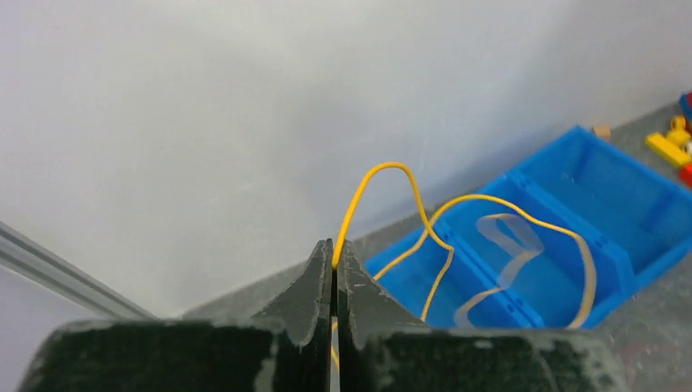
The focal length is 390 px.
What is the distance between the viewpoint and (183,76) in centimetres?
43.1

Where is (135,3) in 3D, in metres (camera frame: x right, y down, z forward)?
(-0.199, -0.182, 0.367)

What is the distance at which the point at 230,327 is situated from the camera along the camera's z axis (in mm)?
33

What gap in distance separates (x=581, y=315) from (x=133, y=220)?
671 mm

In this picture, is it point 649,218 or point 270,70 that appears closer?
point 270,70

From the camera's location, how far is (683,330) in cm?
55.8

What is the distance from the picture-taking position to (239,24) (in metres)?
0.413

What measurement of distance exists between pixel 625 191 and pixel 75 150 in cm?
79.4

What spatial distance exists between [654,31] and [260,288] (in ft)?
2.613

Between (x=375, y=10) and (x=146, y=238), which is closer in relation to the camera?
(x=375, y=10)

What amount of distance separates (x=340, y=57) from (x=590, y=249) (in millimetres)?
436

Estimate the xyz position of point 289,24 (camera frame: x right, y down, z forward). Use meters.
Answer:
(-0.063, -0.189, 0.432)

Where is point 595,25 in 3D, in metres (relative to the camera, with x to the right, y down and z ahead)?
(0.369, -0.253, 0.584)

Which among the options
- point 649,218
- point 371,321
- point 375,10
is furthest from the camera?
point 649,218

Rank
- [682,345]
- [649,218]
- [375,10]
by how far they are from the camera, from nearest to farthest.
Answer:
[375,10]
[682,345]
[649,218]

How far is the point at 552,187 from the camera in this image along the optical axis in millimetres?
735

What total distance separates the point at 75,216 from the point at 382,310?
0.560 metres

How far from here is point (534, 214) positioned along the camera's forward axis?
2.068 feet

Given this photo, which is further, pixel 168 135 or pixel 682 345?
pixel 682 345

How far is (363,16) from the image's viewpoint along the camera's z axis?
1.497 feet

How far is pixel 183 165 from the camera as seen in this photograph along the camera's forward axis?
0.514 metres

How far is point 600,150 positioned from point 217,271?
0.683 meters

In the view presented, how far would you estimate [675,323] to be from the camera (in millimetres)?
565
